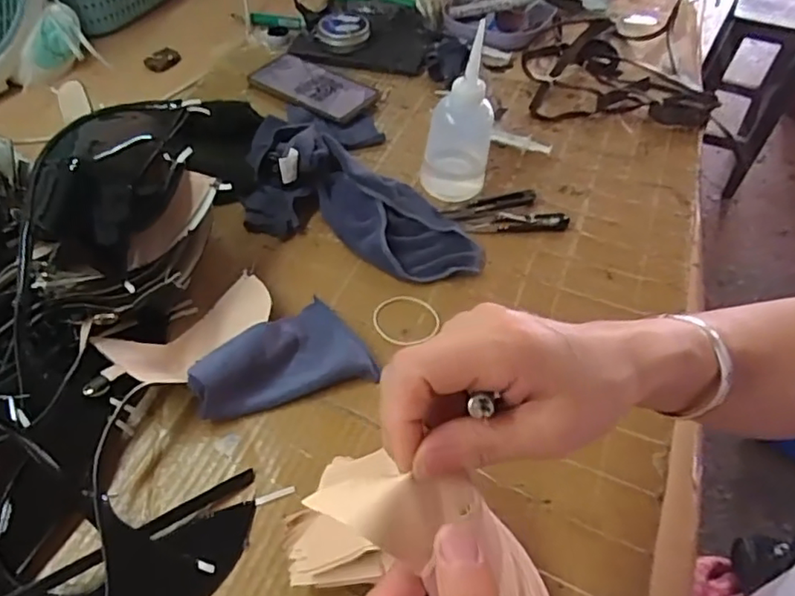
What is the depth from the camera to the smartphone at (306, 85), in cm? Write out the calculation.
Edges: (262, 67), (368, 112)
Actual size parallel to the image plane ≈ 14.3 cm
Size in the image = √((368 − 262)² + (112 − 67)²) = 115 px
Focal length ≈ 600 px
Distance from the camera = focal length × actual size ÷ size in the image = 600 × 14.3 ÷ 115 = 74.6 cm
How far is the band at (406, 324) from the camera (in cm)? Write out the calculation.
Edges: (371, 321), (441, 321)
Actual size parallel to the image plane ≈ 6.1 cm
Size in the image = 441 − 371 = 70 px
Distance from the camera = focal length × actual size ÷ size in the image = 600 × 6.1 ÷ 70 = 52.3 cm
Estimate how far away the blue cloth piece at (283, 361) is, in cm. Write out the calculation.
Edges: (189, 389), (364, 340)
Actual size parallel to the image plane ≈ 14.6 cm
Size in the image = √((364 − 189)² + (389 − 340)²) = 182 px
Distance from the camera = focal length × actual size ÷ size in the image = 600 × 14.6 ÷ 182 = 48.1 cm
